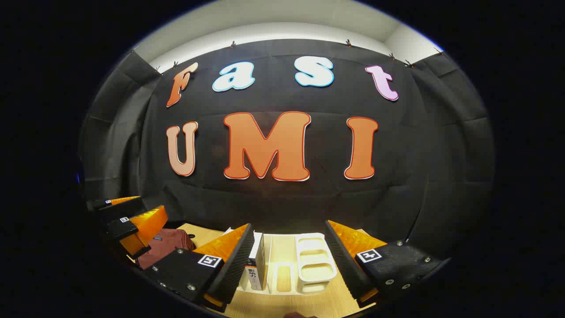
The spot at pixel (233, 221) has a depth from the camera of 637mm.
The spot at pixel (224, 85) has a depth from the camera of 569mm.
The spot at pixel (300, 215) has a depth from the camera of 598mm.
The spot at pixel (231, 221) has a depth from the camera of 636mm.
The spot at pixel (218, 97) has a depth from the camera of 560mm.
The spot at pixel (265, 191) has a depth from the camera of 580mm.
